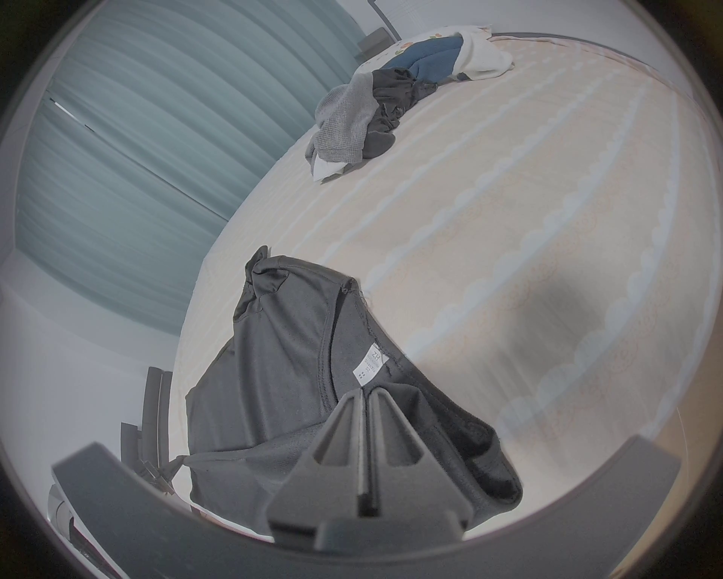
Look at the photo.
### Which is at a greater distance from the camera, the spot at <514, 251> or the spot at <406, 131>? Answer in a sentence.
Comparing how far the spot at <514, 251> and the spot at <406, 131> are from the camera, the farther is the spot at <406, 131>.

### How far is the spot at <370, 280> from me, looking through this camera? Answer in a sentence.
In this image, the depth of the spot at <370, 280> is roughly 0.190 metres.

### Depth order question: does the spot at <232, 399> come after the spot at <229, 300> going away from the camera? Reply YES or NO.
NO

### Based on this photo, what's the distance between the spot at <232, 399> and the spot at <516, 195>? Answer in a sentence.
The straight-line distance between the spot at <232, 399> and the spot at <516, 195> is 0.435 metres.

### Distance of the spot at <516, 195> from the lens? Answer in a sentence.
The estimated depth of the spot at <516, 195> from the camera is 0.130 metres.

